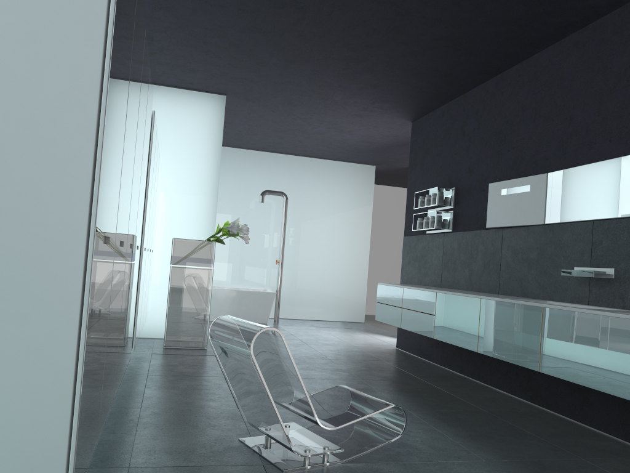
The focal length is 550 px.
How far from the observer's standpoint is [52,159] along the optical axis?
182 cm

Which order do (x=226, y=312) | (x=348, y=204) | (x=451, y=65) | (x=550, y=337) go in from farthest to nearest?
(x=348, y=204)
(x=226, y=312)
(x=451, y=65)
(x=550, y=337)

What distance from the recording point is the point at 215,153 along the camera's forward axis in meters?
8.36

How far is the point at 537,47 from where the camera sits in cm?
588

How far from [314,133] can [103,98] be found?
28.8 feet

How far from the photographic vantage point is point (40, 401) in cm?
180

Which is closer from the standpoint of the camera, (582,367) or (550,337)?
(582,367)

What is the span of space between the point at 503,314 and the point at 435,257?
2964 mm

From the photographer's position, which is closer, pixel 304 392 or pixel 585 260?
pixel 304 392

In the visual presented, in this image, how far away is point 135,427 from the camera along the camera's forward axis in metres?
3.91

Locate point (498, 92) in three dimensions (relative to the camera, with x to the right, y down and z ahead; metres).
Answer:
(2.27, -1.92, 6.73)

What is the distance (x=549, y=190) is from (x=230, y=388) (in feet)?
12.5

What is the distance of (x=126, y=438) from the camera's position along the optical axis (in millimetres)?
3668

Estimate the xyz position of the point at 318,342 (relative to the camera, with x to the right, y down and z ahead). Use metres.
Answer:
(0.07, 1.56, 9.02)

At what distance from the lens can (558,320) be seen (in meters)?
4.30

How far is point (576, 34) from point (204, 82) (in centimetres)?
488

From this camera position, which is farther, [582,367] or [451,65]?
[451,65]

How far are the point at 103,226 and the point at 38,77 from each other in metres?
0.55

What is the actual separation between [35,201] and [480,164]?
6.09 m

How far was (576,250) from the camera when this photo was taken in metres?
5.18

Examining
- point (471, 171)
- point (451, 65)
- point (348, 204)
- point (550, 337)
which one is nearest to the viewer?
point (550, 337)

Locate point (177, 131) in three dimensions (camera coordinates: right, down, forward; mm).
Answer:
(-2074, -1761, 8226)

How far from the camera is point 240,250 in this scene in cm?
1227
